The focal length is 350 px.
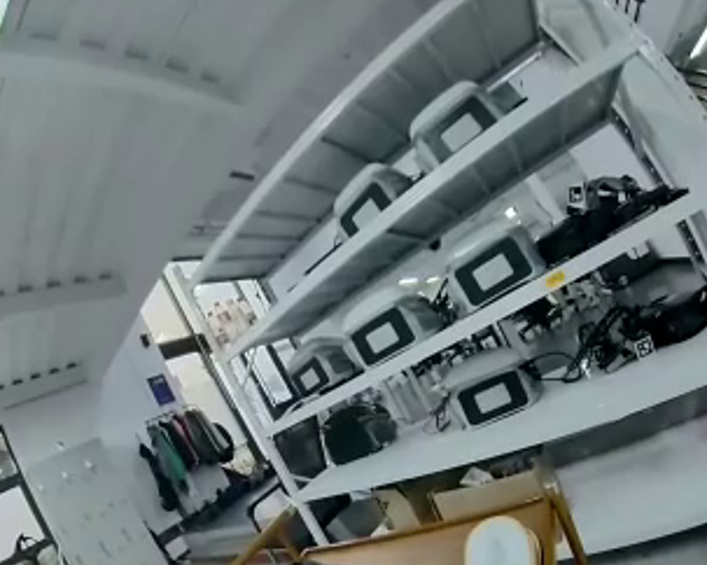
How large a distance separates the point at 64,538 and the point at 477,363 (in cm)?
399.2

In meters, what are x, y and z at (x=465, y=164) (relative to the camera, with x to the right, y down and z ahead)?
(0.323, -0.349, 1.062)

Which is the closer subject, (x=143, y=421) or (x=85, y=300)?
(x=85, y=300)

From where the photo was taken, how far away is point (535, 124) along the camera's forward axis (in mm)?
1110

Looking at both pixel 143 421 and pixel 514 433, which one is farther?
pixel 143 421

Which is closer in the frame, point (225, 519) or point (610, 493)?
point (610, 493)

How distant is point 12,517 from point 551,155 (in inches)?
213.39

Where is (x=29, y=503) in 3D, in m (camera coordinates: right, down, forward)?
(-3.650, 2.213, 2.430)

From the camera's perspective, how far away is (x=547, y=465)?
1101mm

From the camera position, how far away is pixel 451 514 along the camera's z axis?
1.120m

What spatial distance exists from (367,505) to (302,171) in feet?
6.154

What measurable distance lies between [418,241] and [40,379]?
14.468 feet

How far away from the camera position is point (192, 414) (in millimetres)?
4100

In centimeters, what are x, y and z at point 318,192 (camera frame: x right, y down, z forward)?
(-15.9, -43.1, 173.6)

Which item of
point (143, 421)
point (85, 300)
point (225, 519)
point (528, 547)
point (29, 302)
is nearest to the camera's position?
point (528, 547)

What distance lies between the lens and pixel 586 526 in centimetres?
94.6

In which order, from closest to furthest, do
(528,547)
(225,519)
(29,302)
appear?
(528,547)
(29,302)
(225,519)

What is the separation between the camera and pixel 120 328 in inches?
127.17

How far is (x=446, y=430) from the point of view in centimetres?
139.3

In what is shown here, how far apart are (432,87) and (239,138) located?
128.6 cm

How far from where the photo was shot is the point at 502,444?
3.394ft

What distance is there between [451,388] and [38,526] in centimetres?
455.8

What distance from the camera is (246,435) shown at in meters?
5.310
